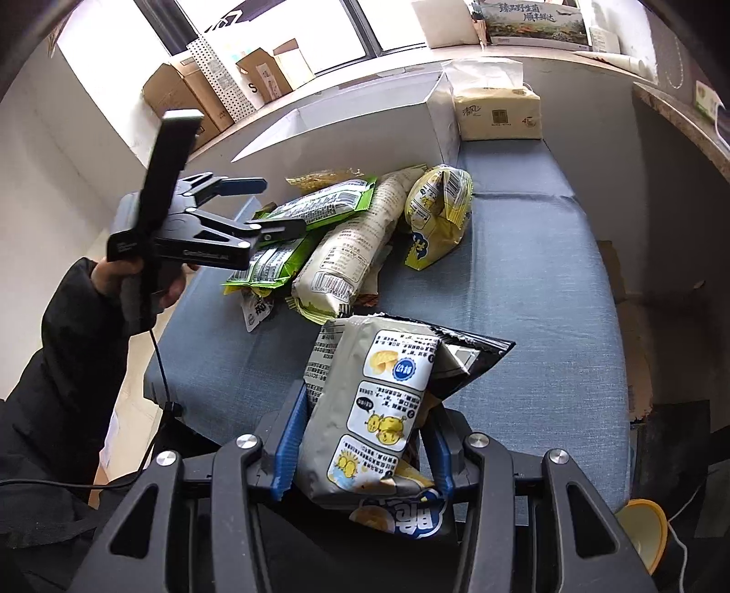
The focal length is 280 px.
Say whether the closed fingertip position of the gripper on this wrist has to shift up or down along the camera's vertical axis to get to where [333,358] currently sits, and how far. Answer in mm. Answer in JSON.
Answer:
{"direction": "up", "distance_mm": 21}

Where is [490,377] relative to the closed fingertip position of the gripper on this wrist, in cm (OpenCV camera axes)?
(9.0, 0.6, 4.8)

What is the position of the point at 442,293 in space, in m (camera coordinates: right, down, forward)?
(0.069, -0.018, 0.229)

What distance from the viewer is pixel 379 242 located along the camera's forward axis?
0.224m

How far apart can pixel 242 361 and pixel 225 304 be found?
109 millimetres

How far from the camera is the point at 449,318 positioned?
0.215m

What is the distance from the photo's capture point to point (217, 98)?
661 mm

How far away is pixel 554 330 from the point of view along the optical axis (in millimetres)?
174

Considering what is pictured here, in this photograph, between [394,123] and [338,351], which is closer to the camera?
[338,351]

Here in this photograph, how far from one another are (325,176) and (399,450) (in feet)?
0.911

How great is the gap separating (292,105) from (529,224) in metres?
0.547

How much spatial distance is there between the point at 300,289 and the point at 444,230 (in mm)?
131

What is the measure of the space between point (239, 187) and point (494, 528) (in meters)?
0.327

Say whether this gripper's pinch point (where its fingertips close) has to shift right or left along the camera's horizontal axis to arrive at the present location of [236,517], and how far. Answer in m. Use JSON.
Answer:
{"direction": "left", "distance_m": 0.028}

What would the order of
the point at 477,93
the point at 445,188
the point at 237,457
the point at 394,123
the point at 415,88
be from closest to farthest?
the point at 237,457 → the point at 445,188 → the point at 394,123 → the point at 477,93 → the point at 415,88

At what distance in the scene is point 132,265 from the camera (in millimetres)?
152

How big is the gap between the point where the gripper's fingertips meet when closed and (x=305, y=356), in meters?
0.128

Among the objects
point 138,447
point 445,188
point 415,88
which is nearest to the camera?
point 445,188

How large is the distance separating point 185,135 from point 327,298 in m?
0.151

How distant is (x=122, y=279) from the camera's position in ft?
0.511

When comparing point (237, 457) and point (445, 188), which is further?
point (445, 188)

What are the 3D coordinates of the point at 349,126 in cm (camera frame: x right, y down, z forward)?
(-1.1, -19.8, 24.5)

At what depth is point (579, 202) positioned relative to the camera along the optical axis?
226mm

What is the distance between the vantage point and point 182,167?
0.453ft

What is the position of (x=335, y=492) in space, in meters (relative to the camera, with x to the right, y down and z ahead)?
(-0.007, 0.053, 0.072)

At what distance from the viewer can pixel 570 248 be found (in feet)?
0.656

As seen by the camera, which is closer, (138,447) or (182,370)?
(182,370)
